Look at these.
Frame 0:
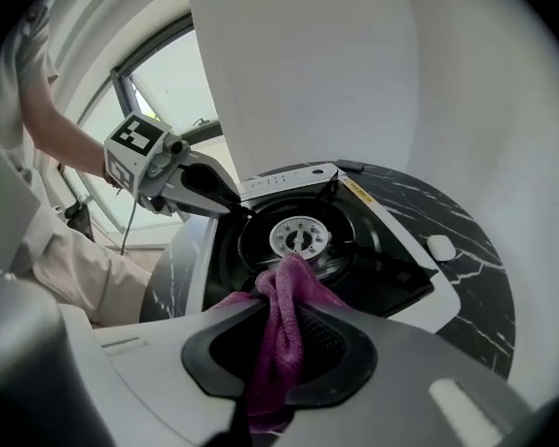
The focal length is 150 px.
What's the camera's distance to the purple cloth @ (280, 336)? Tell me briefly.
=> 7.7 centimetres from the camera.
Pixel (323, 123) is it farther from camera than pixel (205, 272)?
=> Yes
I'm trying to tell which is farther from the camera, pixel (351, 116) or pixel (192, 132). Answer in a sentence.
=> My answer is pixel (192, 132).
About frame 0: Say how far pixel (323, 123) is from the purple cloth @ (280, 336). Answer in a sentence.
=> I'd say 83.4 centimetres.
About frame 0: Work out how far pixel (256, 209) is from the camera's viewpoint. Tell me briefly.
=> Looks like 22.2 centimetres.
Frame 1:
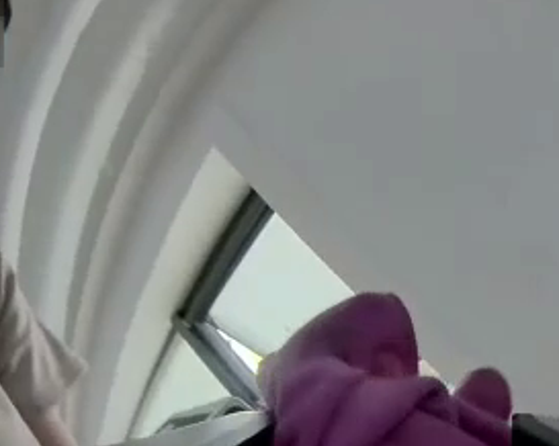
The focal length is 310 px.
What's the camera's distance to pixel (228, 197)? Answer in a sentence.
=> It's roughly 124.8 centimetres from the lens.
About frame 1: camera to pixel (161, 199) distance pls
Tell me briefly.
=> Maybe 118.9 centimetres.
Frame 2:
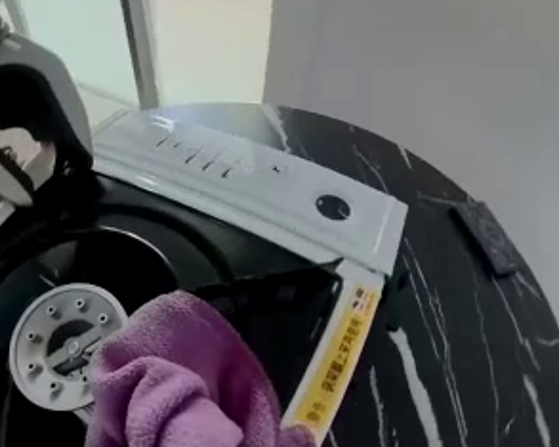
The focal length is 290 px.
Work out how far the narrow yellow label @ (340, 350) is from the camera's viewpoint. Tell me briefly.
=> Close to 13.4 centimetres.
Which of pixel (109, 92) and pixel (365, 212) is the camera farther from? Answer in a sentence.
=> Pixel (109, 92) is the more distant one.
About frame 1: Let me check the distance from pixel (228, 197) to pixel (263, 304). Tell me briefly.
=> Looks like 52.5 centimetres.
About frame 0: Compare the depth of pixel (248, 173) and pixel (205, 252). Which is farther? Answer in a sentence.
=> Pixel (248, 173) is the more distant one.
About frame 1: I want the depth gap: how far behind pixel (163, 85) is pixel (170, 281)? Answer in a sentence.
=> Pixel (170, 281) sits 38.2 centimetres further back.
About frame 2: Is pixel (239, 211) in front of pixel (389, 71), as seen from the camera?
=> Yes
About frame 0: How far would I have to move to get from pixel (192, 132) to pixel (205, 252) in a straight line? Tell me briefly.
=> Straight line: 120.2 centimetres.
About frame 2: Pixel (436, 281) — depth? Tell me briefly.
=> Looks like 29.2 centimetres.
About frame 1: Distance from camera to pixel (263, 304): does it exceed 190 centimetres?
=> No
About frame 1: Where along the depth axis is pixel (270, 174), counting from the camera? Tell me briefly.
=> Roughly 92.9 centimetres from the viewpoint.
